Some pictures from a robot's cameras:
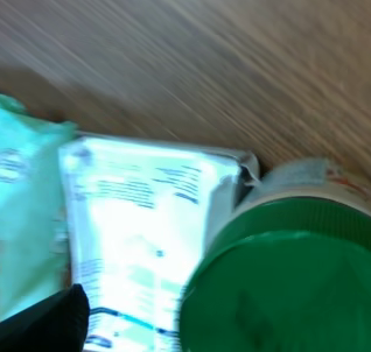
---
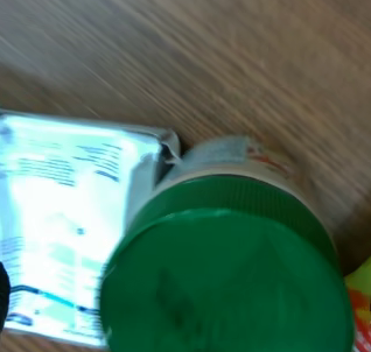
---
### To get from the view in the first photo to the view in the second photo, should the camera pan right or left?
right

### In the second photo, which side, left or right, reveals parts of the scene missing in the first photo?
right

